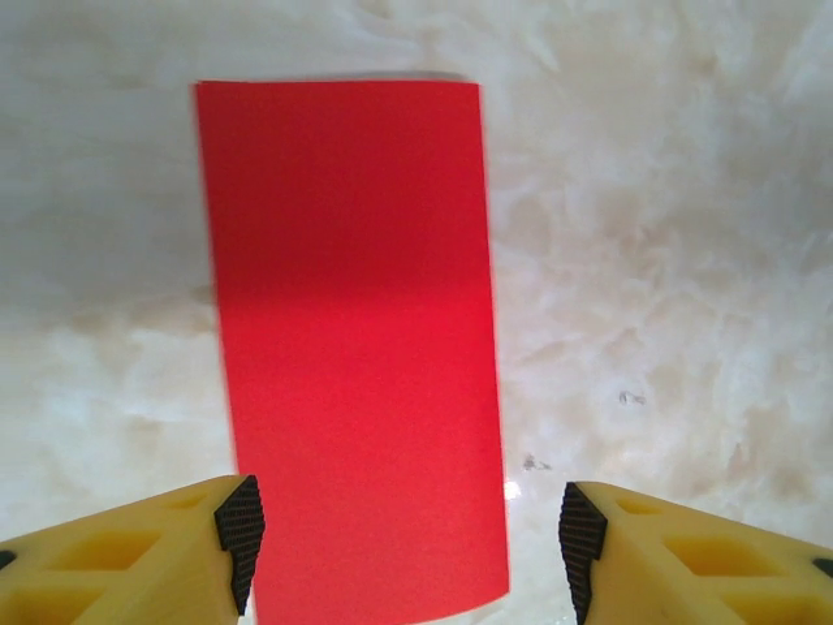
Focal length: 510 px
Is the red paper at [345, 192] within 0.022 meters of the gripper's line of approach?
No.

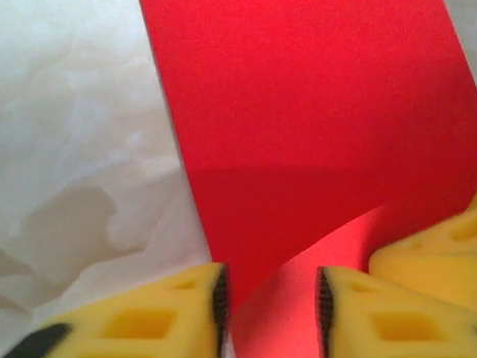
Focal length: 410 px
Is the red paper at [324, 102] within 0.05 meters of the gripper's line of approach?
Yes.

